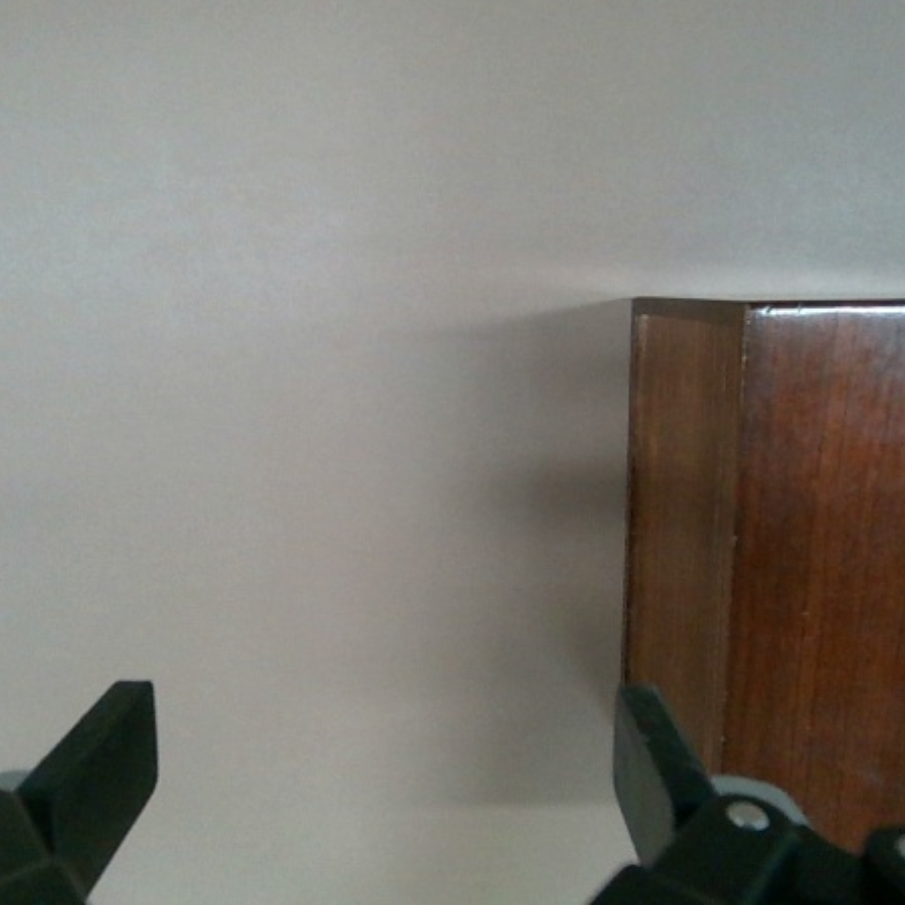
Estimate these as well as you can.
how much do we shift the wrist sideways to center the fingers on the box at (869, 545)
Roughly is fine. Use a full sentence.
The off-center distance of the box at (869, 545) from the gripper centerline is 22 cm right.
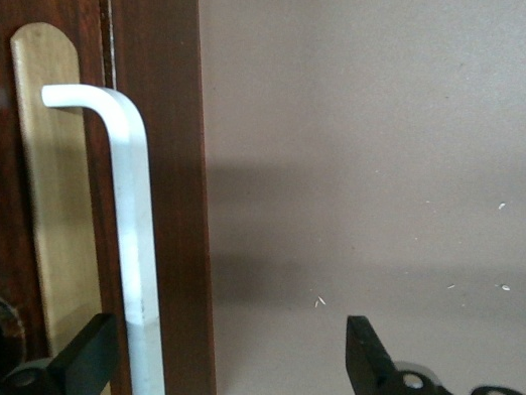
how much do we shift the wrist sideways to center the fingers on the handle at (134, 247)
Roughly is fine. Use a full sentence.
The off-center distance of the handle at (134, 247) from the gripper centerline is 3 cm left.
